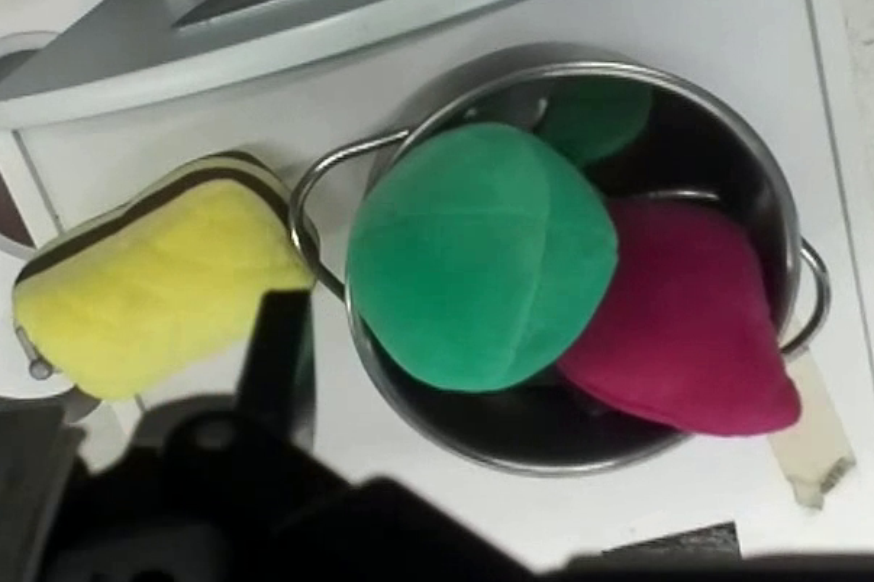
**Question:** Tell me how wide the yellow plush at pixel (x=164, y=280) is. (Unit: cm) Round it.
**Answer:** Best guess: 5 cm.

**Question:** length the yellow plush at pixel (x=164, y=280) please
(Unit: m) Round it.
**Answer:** It measures roughly 0.09 m.

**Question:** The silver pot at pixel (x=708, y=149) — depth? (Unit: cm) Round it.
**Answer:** I'd estimate 29 cm.

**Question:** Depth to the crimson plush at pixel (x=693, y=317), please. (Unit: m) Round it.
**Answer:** Around 0.27 m.

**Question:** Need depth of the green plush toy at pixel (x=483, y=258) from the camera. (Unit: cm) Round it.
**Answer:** 23 cm, roughly.

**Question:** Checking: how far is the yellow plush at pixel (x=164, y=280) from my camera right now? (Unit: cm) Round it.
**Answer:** About 28 cm from the camera.

